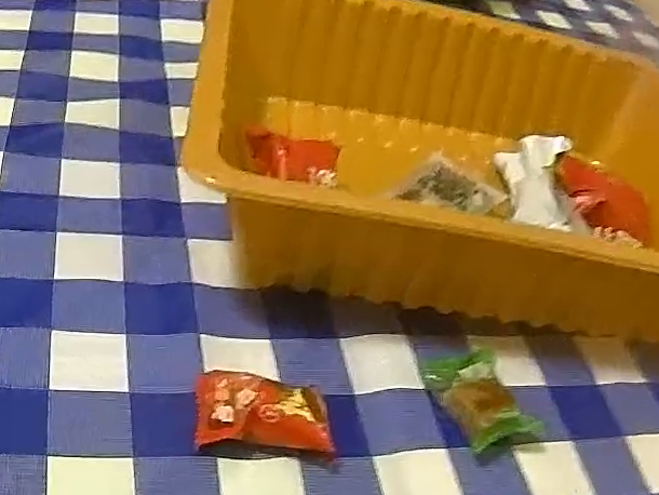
Which side edge of the image does the green candy seen at <483, 402> fail to be nearer to than the red candy seen at <261, 415>, left or right? Answer: Left
Which should a helper touch first if told to work through the objects from left to right in this photo, the red candy seen at <261, 415> or the green candy seen at <483, 402>? Answer: The red candy
